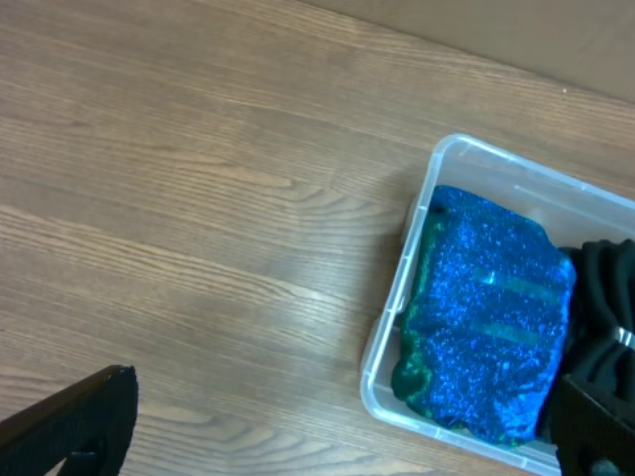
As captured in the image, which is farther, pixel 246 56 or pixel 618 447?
pixel 246 56

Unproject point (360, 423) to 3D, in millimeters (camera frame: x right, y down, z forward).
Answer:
(49, 210, 480)

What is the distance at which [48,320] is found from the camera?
48.4 cm

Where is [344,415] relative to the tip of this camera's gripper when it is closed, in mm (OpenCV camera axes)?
(26, 166, 386)

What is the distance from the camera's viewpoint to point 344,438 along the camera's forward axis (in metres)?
0.476

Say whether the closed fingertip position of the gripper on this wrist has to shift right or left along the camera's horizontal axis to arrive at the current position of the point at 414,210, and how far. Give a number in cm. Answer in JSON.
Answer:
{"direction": "right", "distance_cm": 8.9}

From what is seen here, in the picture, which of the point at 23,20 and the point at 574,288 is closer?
the point at 574,288

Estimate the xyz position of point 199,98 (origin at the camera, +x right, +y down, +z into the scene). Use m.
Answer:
(-0.148, -0.175, 0.549)

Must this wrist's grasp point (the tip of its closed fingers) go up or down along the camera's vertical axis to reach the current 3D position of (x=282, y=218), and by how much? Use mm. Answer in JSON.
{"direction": "up", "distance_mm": 57}

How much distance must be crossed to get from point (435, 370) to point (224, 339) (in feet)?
0.790

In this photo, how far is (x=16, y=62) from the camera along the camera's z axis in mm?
544

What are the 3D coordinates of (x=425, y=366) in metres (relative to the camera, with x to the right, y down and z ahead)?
(0.095, 0.114, 0.374)

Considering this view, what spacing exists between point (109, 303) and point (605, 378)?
511 mm

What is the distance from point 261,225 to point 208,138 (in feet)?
0.423

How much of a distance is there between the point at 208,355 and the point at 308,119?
1.019ft

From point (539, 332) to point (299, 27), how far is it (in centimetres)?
47.9

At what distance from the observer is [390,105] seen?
56.6 centimetres

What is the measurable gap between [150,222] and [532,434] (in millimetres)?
453

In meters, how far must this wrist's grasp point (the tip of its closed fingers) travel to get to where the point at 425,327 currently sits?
0.306

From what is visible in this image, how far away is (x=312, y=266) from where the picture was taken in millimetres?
513

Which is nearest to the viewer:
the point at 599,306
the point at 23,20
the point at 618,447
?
the point at 618,447

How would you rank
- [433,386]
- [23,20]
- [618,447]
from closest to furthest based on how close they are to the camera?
[618,447] < [433,386] < [23,20]

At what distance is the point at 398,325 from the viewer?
43.3 cm

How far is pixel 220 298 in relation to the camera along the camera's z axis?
0.499m

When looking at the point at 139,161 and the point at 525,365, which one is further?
the point at 139,161

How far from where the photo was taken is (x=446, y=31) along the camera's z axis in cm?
57.0

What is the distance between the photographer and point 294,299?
50.4 centimetres
